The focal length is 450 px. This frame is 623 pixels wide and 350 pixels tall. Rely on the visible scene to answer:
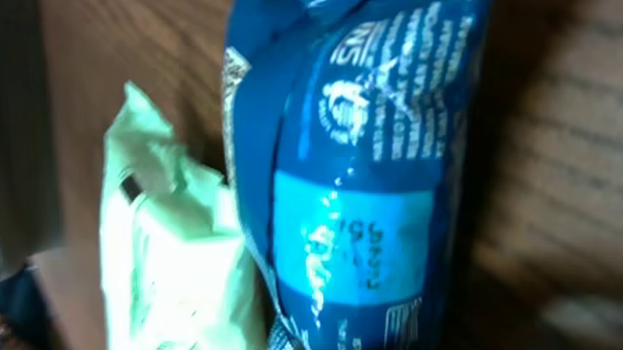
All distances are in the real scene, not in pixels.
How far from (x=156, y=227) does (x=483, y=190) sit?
76 millimetres

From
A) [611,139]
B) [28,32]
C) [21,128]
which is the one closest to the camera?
[611,139]

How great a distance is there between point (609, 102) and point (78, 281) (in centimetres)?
40.5

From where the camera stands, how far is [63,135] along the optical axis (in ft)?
1.03

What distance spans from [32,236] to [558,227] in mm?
399

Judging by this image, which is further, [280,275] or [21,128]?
[21,128]

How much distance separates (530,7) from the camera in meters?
0.07

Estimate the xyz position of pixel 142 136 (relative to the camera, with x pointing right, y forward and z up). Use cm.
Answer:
(-5.1, 14.1, 1.1)

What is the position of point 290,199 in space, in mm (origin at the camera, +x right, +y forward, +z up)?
(-3, 61, -3)

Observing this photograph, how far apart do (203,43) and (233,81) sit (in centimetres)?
7.9

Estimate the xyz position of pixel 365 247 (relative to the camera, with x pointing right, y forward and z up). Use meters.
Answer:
(0.007, 0.058, -0.010)

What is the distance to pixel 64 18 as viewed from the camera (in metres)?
0.26

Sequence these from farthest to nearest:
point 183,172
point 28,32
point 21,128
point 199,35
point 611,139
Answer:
point 21,128 > point 28,32 > point 199,35 > point 183,172 > point 611,139

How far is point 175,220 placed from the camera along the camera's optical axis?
111 millimetres

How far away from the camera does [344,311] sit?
6.2 cm

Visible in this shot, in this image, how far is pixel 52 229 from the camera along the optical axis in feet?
1.25

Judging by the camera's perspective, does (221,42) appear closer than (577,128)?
No

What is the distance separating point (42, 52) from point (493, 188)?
12.54 inches

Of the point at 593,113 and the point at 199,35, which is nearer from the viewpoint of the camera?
the point at 593,113

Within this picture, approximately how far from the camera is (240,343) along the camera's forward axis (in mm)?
119

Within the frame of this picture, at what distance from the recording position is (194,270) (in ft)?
0.36

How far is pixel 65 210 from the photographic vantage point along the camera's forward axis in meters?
0.36

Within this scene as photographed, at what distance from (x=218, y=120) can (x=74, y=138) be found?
18.7 centimetres
